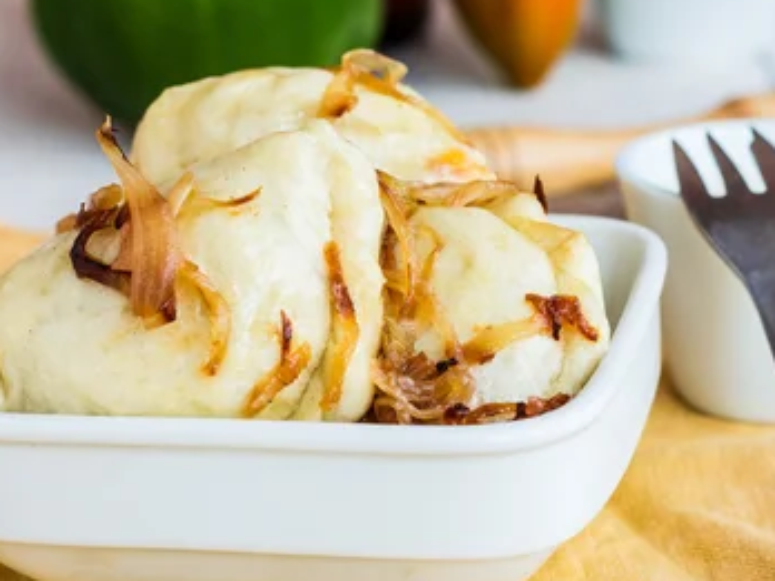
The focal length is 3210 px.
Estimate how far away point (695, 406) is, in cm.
77.7
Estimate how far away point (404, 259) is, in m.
0.664
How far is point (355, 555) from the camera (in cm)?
65.2
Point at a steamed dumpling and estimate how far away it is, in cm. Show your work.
Pixel: (295, 105)
Edges: (143, 119), (482, 159)
Size in the image = √((482 − 143)² + (159 − 119)²) = 341 px
Physical size ≈ 7.6 cm
Depth = focal length × physical size ÷ size in the image = 3210 × 7.6 ÷ 341 = 71.5 cm
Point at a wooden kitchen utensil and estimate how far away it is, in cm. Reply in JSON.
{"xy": [602, 145], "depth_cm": 89.9}
